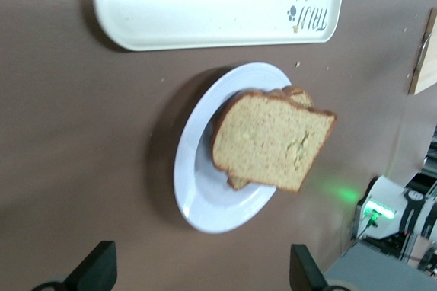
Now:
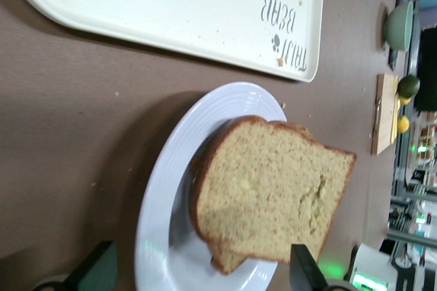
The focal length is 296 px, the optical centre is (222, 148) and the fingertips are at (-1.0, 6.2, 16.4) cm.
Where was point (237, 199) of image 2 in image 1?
[240, 145]
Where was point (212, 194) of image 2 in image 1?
[222, 142]
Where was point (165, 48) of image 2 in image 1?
[193, 47]
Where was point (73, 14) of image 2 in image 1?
[136, 39]
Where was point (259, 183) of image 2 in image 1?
[256, 136]
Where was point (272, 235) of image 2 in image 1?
[265, 168]
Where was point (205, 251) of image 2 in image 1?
[223, 174]
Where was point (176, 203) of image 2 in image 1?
[201, 143]
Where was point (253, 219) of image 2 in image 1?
[251, 158]
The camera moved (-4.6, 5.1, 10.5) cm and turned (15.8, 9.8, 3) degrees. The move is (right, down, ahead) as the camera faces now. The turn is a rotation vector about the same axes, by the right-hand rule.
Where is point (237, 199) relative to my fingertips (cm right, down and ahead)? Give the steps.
In image 1: (240, 145)
Lens distortion: small
Without the rotation = (240, 145) rotated by (-15.8, -9.8, -3) degrees = (191, 229)
Shift in x = 191 - 237 = -46 px
Pixels from centre = 191 - 222 = -31 px
Depth = (focal length * move right - pixels from centre * move ahead) / shift = (296 * (-4.6) - (-31) * 10.5) / (-46) = (-1361.6 - (-325.5)) / (-46) = -1036.1 / (-46) = 22.5 cm
Right of the camera = (x - centre x) * depth / focal length = (237 - 222) * 22.5 / 296 = 1.1 cm
Down from the camera = (y - centre y) * depth / focal length = (199 - 148) * 22.5 / 296 = 3.9 cm
Offset = (right, down, depth) - fingertips = (1.1, 3.9, 22.5) - (-1.0, 6.2, 16.4) = (2.1, -2.3, 6.1) cm
Would the fingertips close on that exact spot? no
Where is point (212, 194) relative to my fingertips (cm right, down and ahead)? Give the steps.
In image 1: (222, 142)
Lens distortion: small
Without the rotation = (222, 142) rotated by (-15.8, -9.8, -3) degrees = (172, 227)
Shift in x = 172 - 212 = -40 px
Pixels from centre = 172 - 222 = -50 px
Depth = (focal length * move right - pixels from centre * move ahead) / shift = (296 * (-4.6) - (-50) * 10.5) / (-40) = (-1361.6 - (-525)) / (-40) = -836.6 / (-40) = 20.9 cm
Right of the camera = (x - centre x) * depth / focal length = (212 - 222) * 20.9 / 296 = -0.7 cm
Down from the camera = (y - centre y) * depth / focal length = (194 - 148) * 20.9 / 296 = 3.2 cm
Offset = (right, down, depth) - fingertips = (-0.7, 3.2, 20.9) - (-1.0, 6.2, 16.4) = (0.3, -3.0, 4.5) cm
Would the fingertips close on that exact spot? no
